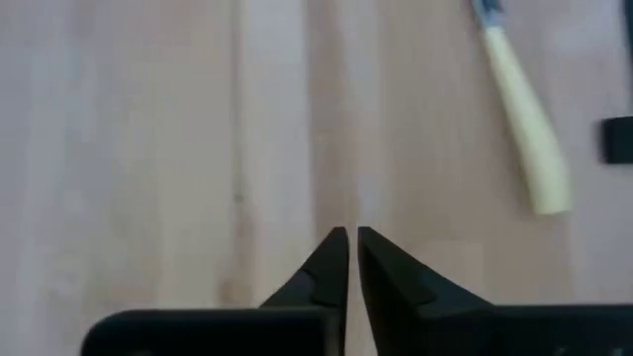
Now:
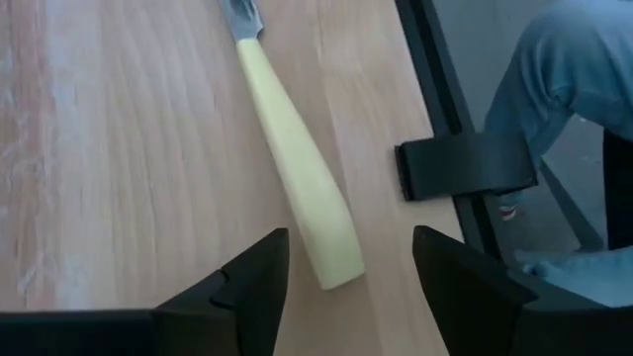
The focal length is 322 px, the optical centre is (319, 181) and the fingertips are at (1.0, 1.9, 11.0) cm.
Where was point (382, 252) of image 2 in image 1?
[583, 196]
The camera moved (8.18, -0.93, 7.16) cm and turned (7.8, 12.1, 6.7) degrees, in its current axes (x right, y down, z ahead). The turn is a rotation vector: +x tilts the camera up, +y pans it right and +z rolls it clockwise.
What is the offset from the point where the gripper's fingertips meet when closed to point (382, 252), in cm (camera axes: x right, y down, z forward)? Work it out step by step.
Same point in image 1: (583, 196)
Lens distortion: small
With the camera's turn undone = (583, 196) rotated by (-7.8, -12.1, -6.7) degrees = (489, 212)
Parallax in x = 489 - 382 = 107 px
Pixels from centre = 489 - 319 = 170 px
Depth = (focal length · move right - pixels from centre · move ahead) / parallax = (322 · 8.18 - 170 · 7.16) / 107 = (2633.96 - 1217.2) / 107 = 1416.76 / 107 = 13.2 cm
Right of the camera = (x - centre x) · depth / focal length = (382 - 319) · 13.2 / 322 = 2.6 cm
Down from the camera = (y - centre y) · depth / focal length = (252 - 181) · 13.2 / 322 = 2.9 cm
From the fingertips = (right, down, depth) - fingertips = (2.6, 2.9, 13.2) - (1.0, 1.9, 11.0) = (1.6, 1.0, 2.2) cm
Between the fingers? no
